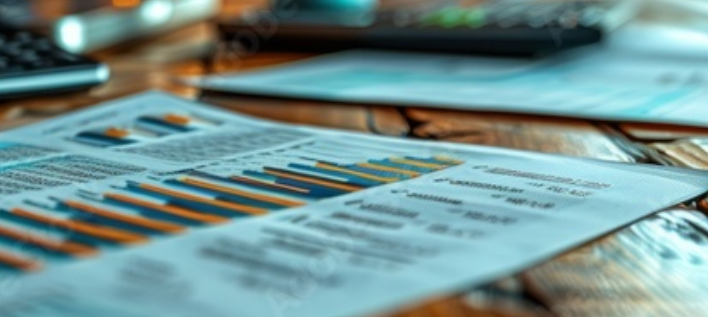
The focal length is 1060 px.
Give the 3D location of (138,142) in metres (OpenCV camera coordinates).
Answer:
(-0.10, -0.01, 0.48)

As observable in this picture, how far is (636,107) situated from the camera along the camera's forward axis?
607mm

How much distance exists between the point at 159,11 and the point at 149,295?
0.75 m

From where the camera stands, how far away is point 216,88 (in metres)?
0.66

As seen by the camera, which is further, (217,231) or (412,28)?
(412,28)

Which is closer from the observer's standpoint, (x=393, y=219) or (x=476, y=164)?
(x=393, y=219)

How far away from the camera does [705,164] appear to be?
472mm

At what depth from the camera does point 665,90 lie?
675 mm

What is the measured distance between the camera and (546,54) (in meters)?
0.82

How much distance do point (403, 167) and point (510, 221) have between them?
8 cm

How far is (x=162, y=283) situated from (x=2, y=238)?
67mm

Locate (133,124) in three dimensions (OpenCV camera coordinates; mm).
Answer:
(-109, -16, 517)

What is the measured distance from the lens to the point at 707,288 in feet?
0.99

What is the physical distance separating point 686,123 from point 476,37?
260 millimetres

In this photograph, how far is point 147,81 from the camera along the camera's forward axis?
71 cm

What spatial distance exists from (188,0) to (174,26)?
0.12 ft

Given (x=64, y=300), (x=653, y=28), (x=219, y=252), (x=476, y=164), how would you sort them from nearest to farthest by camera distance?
1. (x=64, y=300)
2. (x=219, y=252)
3. (x=476, y=164)
4. (x=653, y=28)

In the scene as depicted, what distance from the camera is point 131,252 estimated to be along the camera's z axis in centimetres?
29

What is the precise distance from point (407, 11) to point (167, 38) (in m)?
0.24

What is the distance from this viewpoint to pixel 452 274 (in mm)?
289

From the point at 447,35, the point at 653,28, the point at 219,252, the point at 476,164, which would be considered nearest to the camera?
the point at 219,252

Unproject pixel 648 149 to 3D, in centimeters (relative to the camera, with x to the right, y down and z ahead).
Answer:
(13, -1, 51)
